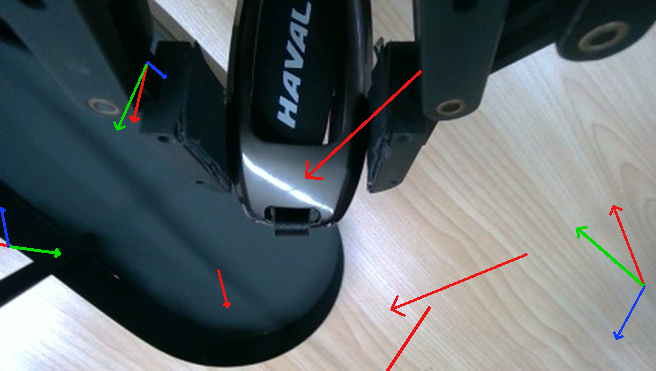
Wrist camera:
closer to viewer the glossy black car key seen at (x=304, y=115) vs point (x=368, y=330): The glossy black car key seen at (x=304, y=115)
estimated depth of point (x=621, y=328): 27cm
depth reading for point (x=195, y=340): 24cm
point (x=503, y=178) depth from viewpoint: 24cm
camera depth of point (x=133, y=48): 6cm
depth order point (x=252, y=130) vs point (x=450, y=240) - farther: Point (x=450, y=240)
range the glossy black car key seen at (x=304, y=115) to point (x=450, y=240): 20cm
